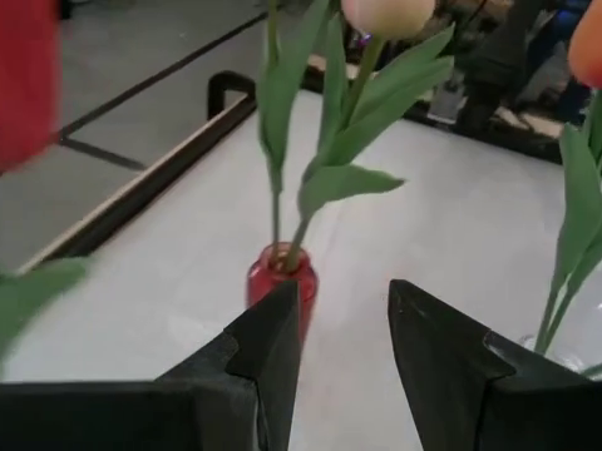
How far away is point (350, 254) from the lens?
47.5cm

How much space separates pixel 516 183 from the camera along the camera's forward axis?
635 mm

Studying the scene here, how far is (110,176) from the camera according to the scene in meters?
1.820

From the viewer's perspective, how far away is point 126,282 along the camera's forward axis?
0.407 m

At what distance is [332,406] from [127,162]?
72.48 inches

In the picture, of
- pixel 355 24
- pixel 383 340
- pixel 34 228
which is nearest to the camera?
pixel 355 24

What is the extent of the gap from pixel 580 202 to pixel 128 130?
7.304ft

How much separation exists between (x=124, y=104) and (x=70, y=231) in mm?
2122

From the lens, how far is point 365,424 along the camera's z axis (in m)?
0.334

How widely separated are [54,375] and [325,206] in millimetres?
344

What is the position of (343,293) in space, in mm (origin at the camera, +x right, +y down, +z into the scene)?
(45, 73, 431)

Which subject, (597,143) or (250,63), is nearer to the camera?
(597,143)

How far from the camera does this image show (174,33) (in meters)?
3.129

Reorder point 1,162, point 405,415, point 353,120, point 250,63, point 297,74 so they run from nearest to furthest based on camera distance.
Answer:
point 1,162 → point 353,120 → point 297,74 → point 405,415 → point 250,63

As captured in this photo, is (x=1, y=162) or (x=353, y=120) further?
(x=353, y=120)

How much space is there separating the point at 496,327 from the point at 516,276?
0.303 feet

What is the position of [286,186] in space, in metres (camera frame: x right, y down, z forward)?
(-0.020, -0.054, 0.556)

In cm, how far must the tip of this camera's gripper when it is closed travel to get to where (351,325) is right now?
30.8

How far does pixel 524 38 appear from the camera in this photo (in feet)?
2.127

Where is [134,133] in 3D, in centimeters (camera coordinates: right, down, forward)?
(-85.5, -47.4, 210.0)

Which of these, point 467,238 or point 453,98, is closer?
point 467,238

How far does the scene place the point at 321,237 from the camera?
49.1 centimetres

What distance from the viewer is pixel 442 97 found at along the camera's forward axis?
29.80 inches

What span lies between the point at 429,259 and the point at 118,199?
372 mm

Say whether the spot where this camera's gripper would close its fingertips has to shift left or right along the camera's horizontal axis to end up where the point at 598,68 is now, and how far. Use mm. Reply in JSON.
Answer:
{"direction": "right", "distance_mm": 100}

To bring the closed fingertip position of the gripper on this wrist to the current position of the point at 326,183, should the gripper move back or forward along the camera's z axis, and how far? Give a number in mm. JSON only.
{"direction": "forward", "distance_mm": 98}

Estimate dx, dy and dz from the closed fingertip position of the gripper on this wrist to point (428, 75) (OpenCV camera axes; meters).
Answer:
(0.047, -0.089, 0.078)
